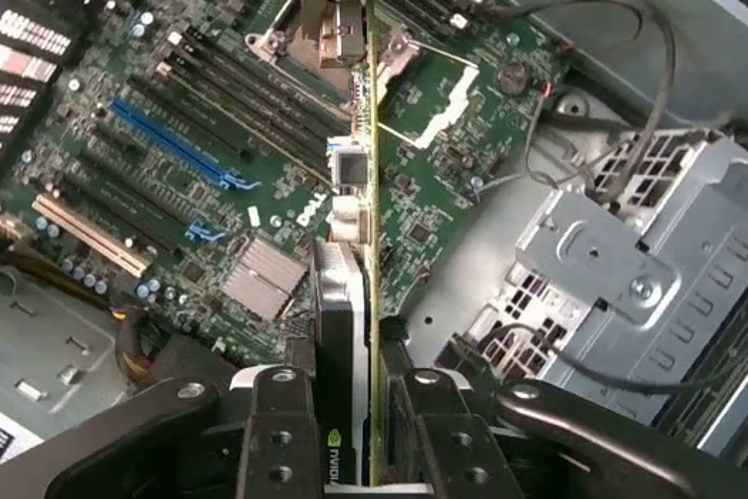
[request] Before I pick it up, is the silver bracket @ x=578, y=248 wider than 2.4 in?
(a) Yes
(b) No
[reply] b
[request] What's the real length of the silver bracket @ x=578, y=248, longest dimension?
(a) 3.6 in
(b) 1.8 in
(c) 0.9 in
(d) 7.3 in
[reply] a
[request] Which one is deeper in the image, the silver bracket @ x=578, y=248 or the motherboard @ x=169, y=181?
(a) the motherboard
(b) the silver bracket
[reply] a
